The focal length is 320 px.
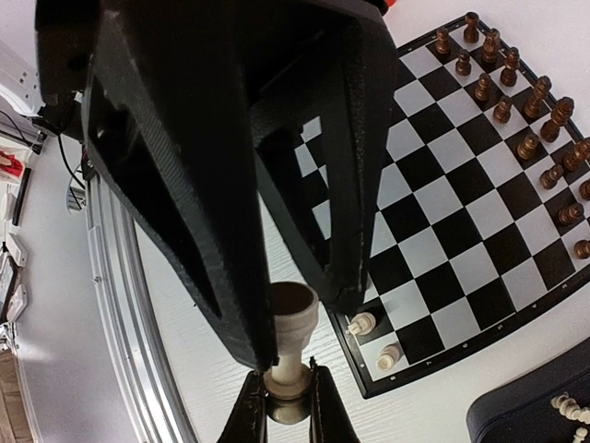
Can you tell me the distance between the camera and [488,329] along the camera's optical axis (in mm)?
203

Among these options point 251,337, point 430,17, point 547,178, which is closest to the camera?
point 251,337

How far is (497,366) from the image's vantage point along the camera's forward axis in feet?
0.67

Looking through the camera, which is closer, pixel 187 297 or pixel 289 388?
pixel 289 388

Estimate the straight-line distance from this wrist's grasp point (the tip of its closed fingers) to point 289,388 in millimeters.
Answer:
14

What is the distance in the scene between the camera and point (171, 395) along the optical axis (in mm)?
321

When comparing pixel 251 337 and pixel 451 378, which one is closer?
pixel 251 337

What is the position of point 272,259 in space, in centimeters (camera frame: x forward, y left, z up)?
(30.6, 1.5, -3.7)

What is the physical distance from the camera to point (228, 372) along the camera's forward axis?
11.86 inches

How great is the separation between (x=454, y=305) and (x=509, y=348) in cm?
6.7

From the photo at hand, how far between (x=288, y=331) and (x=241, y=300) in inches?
0.68

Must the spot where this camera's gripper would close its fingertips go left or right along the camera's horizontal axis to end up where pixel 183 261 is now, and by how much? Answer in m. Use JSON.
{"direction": "left", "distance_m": 0.025}

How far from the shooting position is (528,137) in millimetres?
193

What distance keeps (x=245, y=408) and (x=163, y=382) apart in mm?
324

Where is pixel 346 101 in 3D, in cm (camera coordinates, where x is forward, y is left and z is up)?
(7.2, -1.4, 2.9)

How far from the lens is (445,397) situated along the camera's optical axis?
0.21 meters

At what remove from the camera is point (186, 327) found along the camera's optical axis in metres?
0.33

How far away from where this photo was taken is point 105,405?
36.3cm

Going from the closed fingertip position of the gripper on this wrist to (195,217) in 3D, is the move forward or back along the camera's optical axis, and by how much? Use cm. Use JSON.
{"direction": "back", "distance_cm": 4.0}

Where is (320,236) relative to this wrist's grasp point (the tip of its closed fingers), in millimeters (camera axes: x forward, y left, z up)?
(7, -11, 47)

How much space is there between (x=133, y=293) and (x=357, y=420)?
0.30 m

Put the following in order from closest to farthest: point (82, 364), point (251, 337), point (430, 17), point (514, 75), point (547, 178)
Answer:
point (251, 337) → point (547, 178) → point (514, 75) → point (430, 17) → point (82, 364)

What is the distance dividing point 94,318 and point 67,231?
0.18m

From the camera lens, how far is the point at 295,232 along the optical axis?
0.10m

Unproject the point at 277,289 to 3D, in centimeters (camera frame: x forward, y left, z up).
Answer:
(8.0, 0.3, -1.7)

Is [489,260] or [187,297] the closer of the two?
[489,260]

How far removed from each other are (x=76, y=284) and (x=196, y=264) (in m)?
0.49
